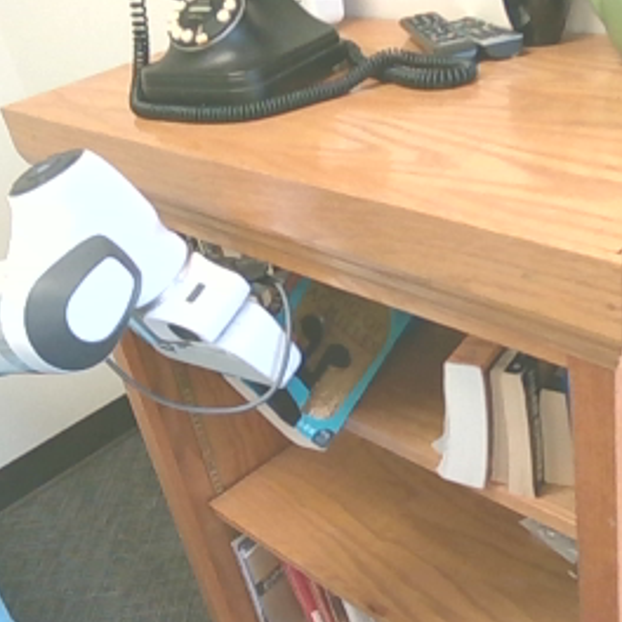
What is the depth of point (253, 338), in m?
0.785
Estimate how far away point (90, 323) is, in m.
0.701
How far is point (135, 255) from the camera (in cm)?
75.1
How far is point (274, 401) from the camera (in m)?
0.905
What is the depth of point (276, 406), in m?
0.910
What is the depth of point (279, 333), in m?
0.800
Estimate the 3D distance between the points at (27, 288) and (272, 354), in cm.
20.8
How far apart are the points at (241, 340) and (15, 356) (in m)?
0.178
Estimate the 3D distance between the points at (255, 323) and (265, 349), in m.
0.024
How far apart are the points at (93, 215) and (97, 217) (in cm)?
0.4
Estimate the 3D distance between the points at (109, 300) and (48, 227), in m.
0.071
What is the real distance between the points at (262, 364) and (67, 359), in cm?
16.4
